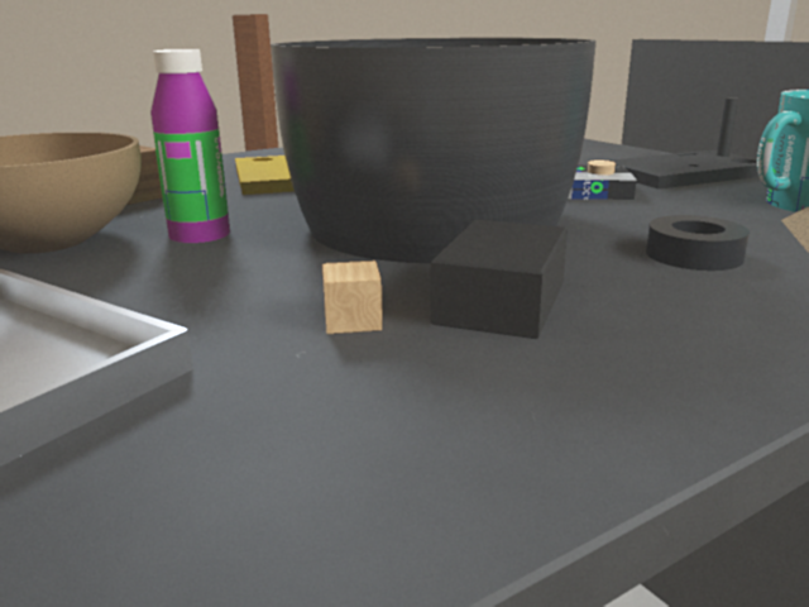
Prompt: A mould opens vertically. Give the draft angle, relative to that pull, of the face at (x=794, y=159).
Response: 2°

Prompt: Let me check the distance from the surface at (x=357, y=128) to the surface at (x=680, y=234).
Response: 207 millimetres

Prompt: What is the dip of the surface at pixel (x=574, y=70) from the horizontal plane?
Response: 90°

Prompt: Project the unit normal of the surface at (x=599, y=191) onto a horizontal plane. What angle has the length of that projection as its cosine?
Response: 0°

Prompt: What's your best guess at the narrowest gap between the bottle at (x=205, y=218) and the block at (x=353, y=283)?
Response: 163 millimetres

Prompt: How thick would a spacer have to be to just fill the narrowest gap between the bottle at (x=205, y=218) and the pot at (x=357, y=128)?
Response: 41 millimetres

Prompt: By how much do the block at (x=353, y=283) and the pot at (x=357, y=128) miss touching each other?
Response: 67 millimetres

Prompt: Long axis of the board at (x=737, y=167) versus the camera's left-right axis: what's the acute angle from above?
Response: 22°

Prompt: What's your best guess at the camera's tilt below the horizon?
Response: 22°

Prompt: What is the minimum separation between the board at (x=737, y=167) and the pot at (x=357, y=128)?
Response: 133 millimetres

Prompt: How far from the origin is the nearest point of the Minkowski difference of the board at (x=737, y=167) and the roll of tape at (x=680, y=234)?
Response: 162 millimetres

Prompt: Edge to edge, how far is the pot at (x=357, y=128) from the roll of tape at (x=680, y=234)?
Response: 56 millimetres

